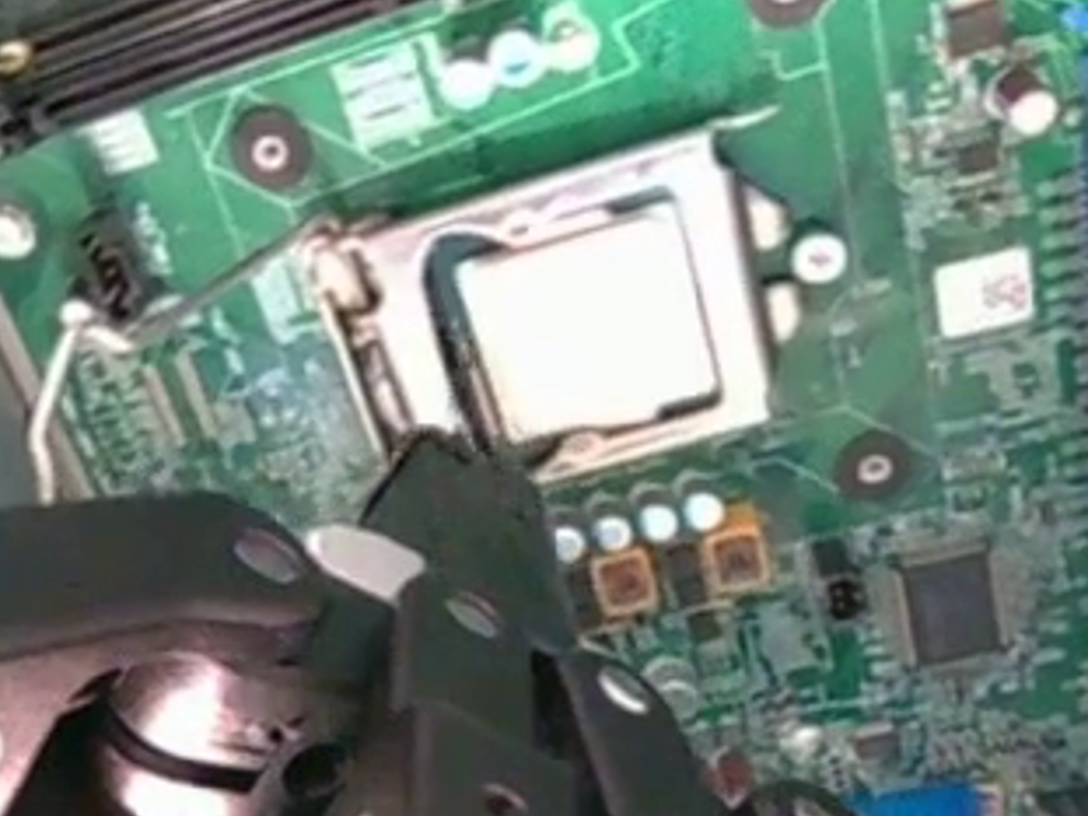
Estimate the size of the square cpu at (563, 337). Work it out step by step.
Real size ≈ 3.4 cm
Opposite edges: (482, 364), (698, 294)
Size in pixels = √((698 - 482)² + (364 - 294)²) = 227 px
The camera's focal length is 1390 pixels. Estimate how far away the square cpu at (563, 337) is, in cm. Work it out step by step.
Distance = focal length × real size / size in pixels = 1390 × 3.4 / 227 = 20.8 cm
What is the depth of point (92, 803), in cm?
11.1
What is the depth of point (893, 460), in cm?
22.1
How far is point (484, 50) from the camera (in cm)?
19.5
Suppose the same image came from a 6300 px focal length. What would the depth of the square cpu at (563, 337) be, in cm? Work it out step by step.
Distance = focal length × real size / size in pixels = 6300 × 3.4 / 227 = 94.4 cm
